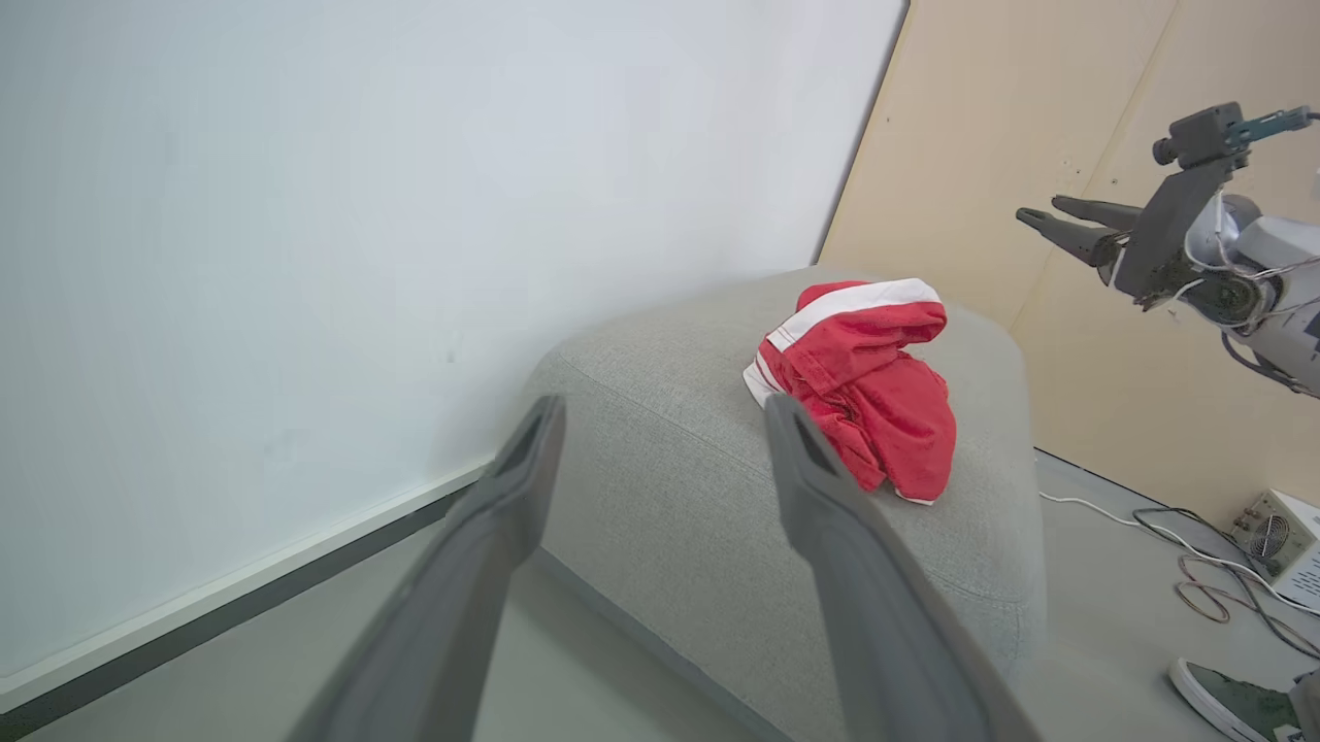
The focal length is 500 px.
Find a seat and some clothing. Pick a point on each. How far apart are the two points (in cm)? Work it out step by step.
Seat: at (669, 454), depth ≈ 46.7 cm
Clothing: at (866, 380), depth ≈ 43.1 cm
Difference in the image plane ≈ 18.2 cm
Depth difference = 46.7 − 43.1 = 3.6 cm
Distance = √(difference in the image plane² + depth difference²) = √(18.2² + 3.6²) = 18.6 cm
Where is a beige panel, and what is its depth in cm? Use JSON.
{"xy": [1032, 124], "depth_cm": 115.7}
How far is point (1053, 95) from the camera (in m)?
1.122
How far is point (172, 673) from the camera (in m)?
0.449
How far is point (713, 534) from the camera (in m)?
0.446
